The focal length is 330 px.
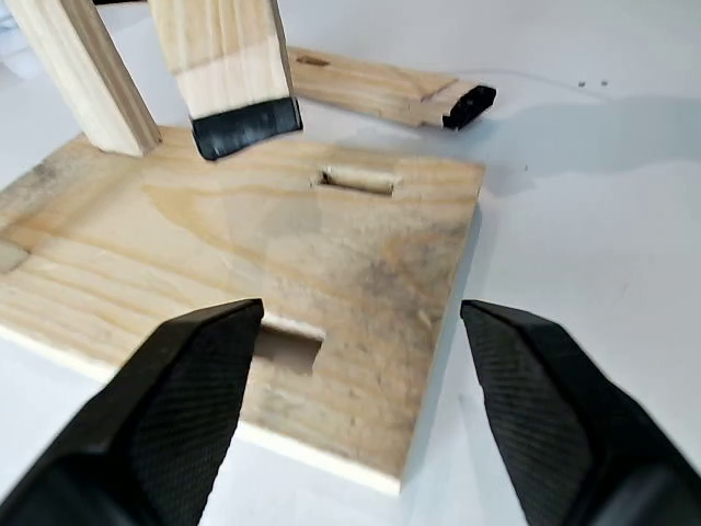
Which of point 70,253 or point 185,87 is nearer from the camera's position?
point 185,87

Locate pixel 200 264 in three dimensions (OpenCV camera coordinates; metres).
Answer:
(-0.064, -0.009, 0.135)

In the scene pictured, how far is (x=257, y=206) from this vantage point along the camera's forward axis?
0.153 metres

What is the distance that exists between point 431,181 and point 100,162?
178mm

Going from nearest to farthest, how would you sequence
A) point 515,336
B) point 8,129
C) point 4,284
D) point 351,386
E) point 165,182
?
point 515,336 → point 351,386 → point 4,284 → point 165,182 → point 8,129

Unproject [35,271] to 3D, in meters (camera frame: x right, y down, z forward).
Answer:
(-0.136, -0.007, 0.139)

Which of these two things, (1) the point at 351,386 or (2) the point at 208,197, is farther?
(2) the point at 208,197

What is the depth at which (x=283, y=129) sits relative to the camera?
4.49 inches

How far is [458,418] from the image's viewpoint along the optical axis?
4.47 inches

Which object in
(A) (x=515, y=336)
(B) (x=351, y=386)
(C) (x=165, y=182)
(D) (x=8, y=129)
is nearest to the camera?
(A) (x=515, y=336)

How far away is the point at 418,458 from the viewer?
0.107 metres

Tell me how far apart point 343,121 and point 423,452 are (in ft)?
0.681

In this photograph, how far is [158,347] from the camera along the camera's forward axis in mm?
64

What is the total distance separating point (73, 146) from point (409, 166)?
0.195 metres

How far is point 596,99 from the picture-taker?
0.696 ft

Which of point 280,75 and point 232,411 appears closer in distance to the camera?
point 232,411

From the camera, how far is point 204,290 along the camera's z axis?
0.127m

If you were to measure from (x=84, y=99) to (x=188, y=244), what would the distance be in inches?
4.20

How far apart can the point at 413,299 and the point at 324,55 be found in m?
0.229

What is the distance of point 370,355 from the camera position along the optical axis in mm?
107

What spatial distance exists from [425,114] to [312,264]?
0.446 feet

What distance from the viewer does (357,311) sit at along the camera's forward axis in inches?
4.58

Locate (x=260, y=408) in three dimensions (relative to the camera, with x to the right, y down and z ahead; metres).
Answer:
(-0.029, 0.036, 0.100)
